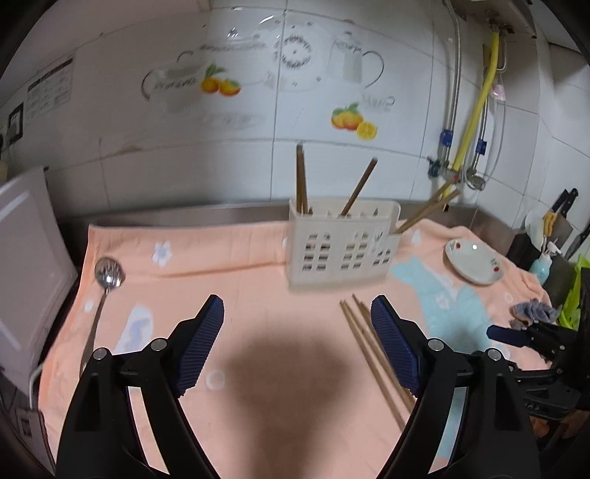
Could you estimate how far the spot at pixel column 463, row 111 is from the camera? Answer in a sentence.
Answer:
The spot at pixel column 463, row 111 appears at a camera distance of 39.0 centimeters.
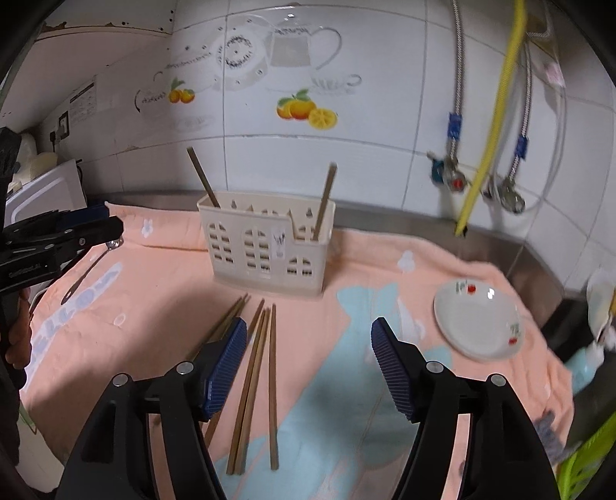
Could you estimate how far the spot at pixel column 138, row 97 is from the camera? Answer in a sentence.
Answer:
The spot at pixel column 138, row 97 appears at a camera distance of 31.3 centimeters.
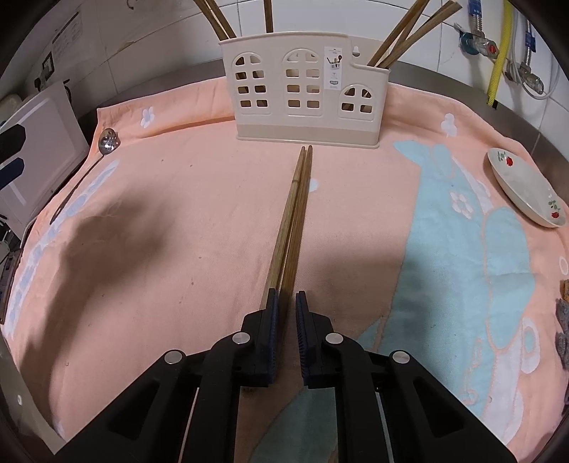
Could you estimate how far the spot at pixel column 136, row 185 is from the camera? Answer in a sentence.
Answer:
The spot at pixel column 136, row 185 appears at a camera distance of 23.0 centimeters.
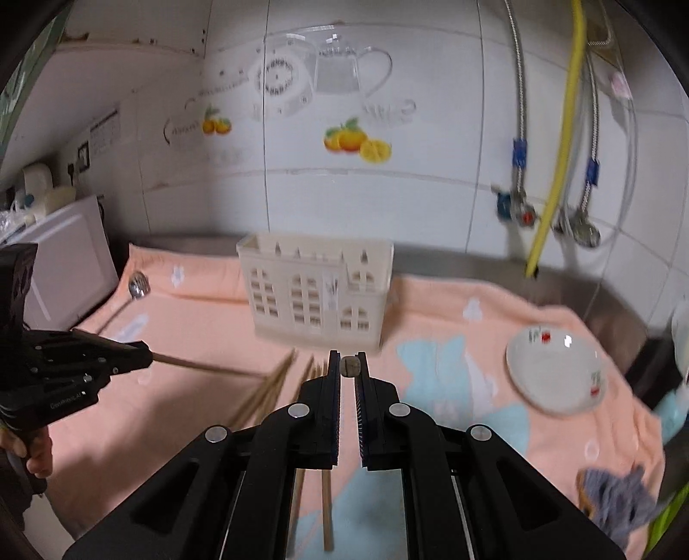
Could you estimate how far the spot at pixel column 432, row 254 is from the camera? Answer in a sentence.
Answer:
The spot at pixel column 432, row 254 appears at a camera distance of 38.2 centimeters.
